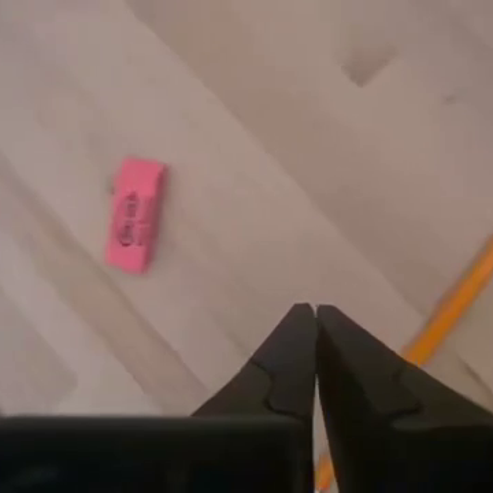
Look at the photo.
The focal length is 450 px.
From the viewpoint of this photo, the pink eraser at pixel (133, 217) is 201 mm away.
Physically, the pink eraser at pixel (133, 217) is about 51 mm in length.
